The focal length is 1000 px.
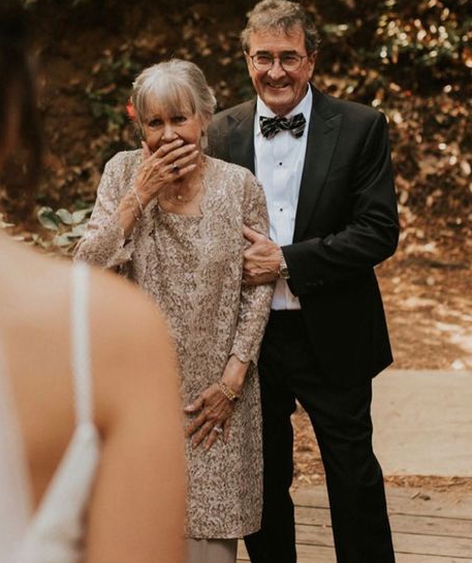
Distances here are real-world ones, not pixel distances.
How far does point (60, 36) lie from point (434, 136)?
329 centimetres

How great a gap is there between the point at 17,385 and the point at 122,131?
303 inches

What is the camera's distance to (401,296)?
23.1ft

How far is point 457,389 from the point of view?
545 cm

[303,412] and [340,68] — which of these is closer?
[303,412]

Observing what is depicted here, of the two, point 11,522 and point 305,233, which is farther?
point 305,233

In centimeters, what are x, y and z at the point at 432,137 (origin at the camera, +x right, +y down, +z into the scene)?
(160, -117, 830)

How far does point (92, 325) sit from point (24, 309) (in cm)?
7

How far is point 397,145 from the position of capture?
8239 millimetres

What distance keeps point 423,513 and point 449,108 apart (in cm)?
504

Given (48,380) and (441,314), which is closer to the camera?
(48,380)

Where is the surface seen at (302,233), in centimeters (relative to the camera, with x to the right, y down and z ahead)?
(18, -13, 276)

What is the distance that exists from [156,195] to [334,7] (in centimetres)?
644

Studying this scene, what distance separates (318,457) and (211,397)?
2.17 meters

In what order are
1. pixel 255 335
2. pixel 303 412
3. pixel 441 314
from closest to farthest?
pixel 255 335, pixel 303 412, pixel 441 314

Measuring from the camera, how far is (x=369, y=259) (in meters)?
2.70

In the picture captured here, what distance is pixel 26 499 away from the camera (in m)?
0.92

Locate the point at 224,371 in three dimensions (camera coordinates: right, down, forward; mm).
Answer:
(-30, 239, 2654)

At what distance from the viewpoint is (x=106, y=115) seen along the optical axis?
8418 mm

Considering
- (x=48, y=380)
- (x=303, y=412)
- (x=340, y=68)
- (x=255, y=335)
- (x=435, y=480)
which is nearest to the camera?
(x=48, y=380)

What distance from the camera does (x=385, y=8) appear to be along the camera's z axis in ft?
27.4

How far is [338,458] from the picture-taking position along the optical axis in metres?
2.74

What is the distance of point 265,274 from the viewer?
266 cm
